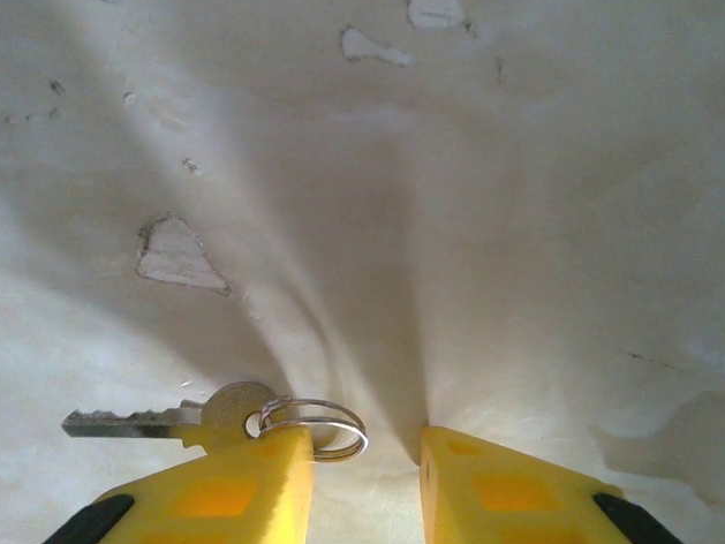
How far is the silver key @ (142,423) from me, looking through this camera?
3.7 inches

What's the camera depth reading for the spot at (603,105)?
2.6 inches

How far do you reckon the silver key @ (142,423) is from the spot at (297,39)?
3.1 inches

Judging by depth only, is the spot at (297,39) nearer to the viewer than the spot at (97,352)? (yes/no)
yes

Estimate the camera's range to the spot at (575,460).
3.6 inches

